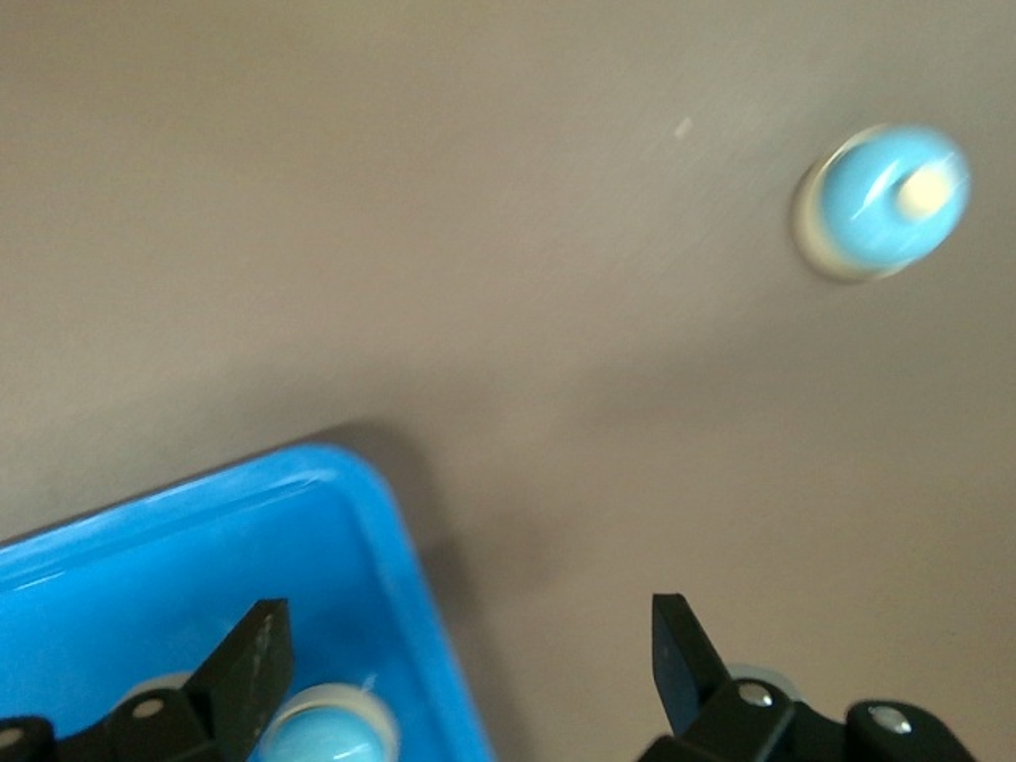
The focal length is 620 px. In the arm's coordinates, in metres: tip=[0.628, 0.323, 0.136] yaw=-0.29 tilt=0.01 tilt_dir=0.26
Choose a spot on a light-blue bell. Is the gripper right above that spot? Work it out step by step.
Light-blue bell: at (877, 205)
Where the gripper would land: (484, 474)
Gap right in the image ≈ 0.168 m
Gap up in the image ≈ 0.122 m
Image right, in the arm's axes = (cos(yaw), sin(yaw)) = (cos(-0.29), sin(-0.29)) = (0.958, -0.286)
Image up, in the arm's axes = (-sin(yaw), cos(yaw)) = (0.286, 0.958)
Move = gap right * image right + gap up * image up = 0.168 * (0.958, -0.286) + 0.122 * (0.286, 0.958) = (0.196, 0.069) m
Goal = tip + move = (0.628, 0.323) + (0.196, 0.069) = (0.824, 0.392) m
Length of the move = sqrt(0.196^2 + 0.069^2) = 0.208 m
Lined up (within 0.02 m)? 0.208 >= 0.02, so no
